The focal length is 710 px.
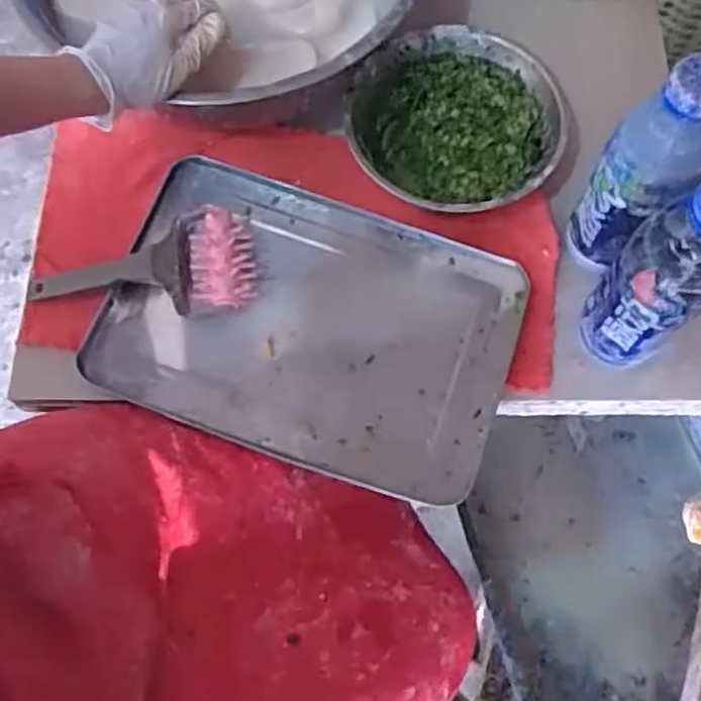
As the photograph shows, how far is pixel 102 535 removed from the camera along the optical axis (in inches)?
20.34

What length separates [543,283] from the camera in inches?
24.93

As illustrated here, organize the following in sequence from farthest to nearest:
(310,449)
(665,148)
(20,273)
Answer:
(20,273), (310,449), (665,148)

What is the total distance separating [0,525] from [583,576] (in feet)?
2.028

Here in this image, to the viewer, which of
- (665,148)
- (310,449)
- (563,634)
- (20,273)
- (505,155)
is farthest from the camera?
(20,273)

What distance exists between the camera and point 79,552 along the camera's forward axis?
0.498m

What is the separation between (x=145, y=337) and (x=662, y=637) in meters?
0.629

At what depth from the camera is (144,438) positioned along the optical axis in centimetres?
55.7

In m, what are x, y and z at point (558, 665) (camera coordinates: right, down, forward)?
(0.228, 0.346, 0.786)

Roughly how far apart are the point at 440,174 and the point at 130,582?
42.8 cm

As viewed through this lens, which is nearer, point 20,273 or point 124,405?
point 124,405

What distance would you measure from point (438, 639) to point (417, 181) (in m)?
0.400

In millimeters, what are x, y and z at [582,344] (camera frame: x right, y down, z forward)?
(201, -5, 620)

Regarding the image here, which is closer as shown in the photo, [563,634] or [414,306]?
[414,306]

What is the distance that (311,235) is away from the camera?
0.650 m

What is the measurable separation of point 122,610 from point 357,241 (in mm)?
358

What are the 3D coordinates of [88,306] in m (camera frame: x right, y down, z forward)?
(-0.231, -0.039, 0.629)

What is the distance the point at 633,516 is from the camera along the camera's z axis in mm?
838

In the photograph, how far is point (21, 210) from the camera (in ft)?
5.250

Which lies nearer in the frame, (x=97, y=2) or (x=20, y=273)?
(x=97, y=2)

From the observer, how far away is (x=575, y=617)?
80.1 cm

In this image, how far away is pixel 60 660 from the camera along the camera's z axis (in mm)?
452

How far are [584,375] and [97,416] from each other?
0.408m
